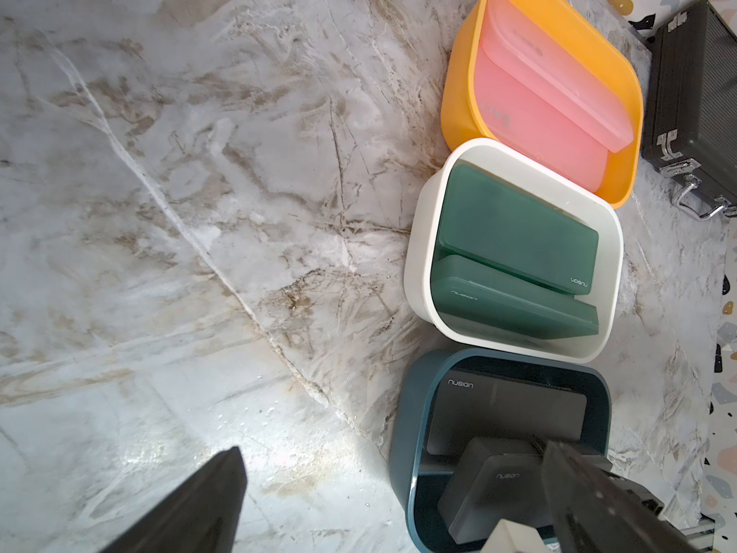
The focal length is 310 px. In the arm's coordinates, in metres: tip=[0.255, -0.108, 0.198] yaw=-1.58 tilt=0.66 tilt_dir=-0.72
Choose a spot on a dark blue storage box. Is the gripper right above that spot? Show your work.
Dark blue storage box: at (419, 465)
Going straight down, the gripper lands at: (295, 355)
Offset right in the image ≈ 0.081 m
Offset up in the image ≈ -0.075 m
Image right, in the arm's axes = (cos(yaw), sin(yaw)) = (cos(-1.58), sin(-1.58)) = (-0.009, -1.000)
Image up, in the arm's axes = (-sin(yaw), cos(yaw)) = (1.000, -0.009)
Move = offset right * image right + offset up * image up = 0.081 * (-0.009, -1.000) + (-0.075) * (1.000, -0.009) = (-0.076, -0.080) m
Target = tip + move = (0.255, -0.108) + (-0.076, -0.080) = (0.179, -0.188) m
Distance to move = sqrt((-0.076)^2 + (-0.080)^2) = 0.110 m
Lined up (within 0.02 m)? 0.110 >= 0.02, so no
